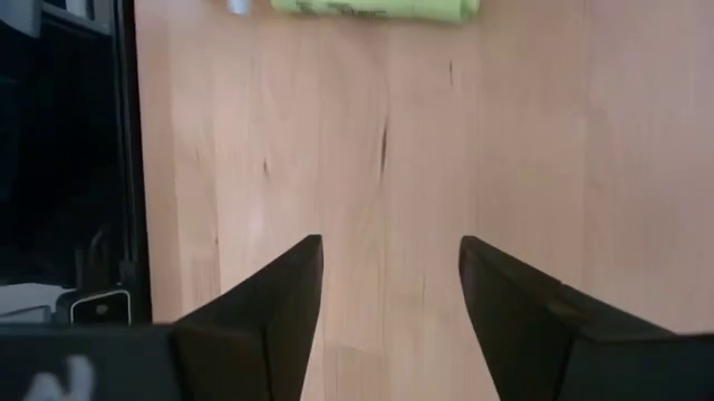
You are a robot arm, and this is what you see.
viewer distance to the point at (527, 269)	0.084 m.
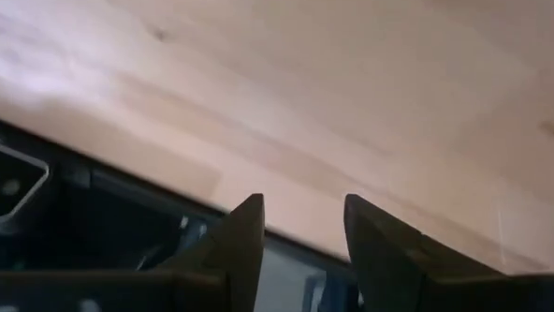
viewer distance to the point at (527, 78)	0.109 m.
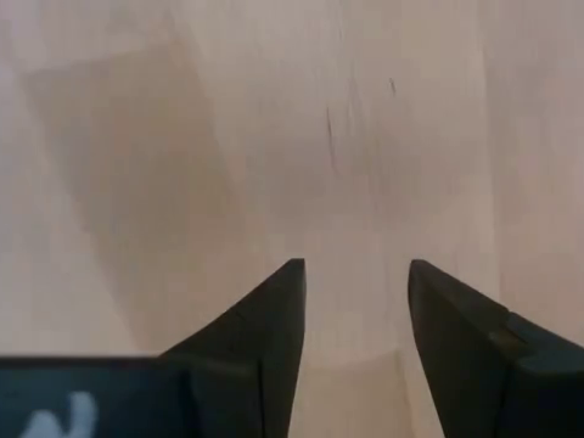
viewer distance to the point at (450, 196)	0.138 m.
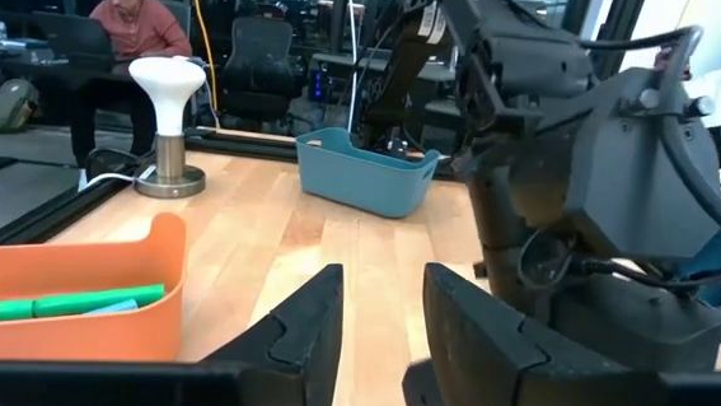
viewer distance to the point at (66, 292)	0.350 m.
